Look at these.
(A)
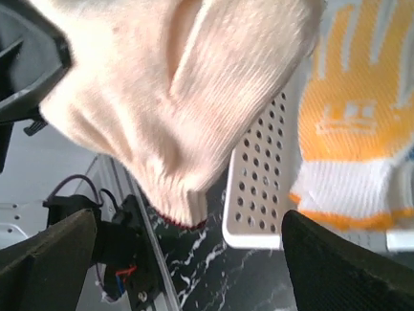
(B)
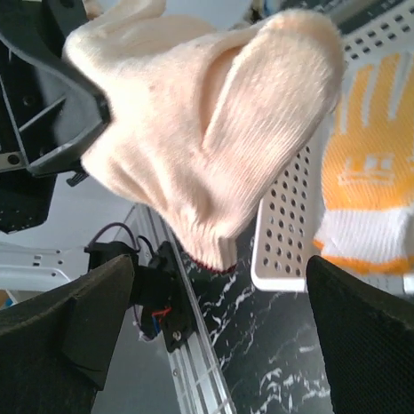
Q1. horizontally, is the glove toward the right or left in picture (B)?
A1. Right

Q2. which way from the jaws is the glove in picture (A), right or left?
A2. Right

